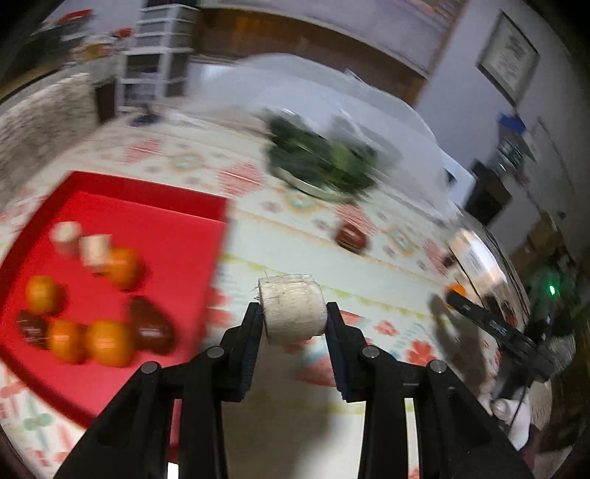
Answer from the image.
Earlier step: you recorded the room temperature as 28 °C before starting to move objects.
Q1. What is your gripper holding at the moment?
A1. It is holding a whitish, blocky object between its two black fingers.

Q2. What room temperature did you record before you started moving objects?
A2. 28 °C

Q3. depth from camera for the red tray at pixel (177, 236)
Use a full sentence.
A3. The distance between the lens and the red tray at pixel (177, 236) is 21.1 cm.

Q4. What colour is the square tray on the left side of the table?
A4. The tray is red.

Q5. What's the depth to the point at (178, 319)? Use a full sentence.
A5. By my estimate, the point at (178, 319) is 16.1 cm from the camera.

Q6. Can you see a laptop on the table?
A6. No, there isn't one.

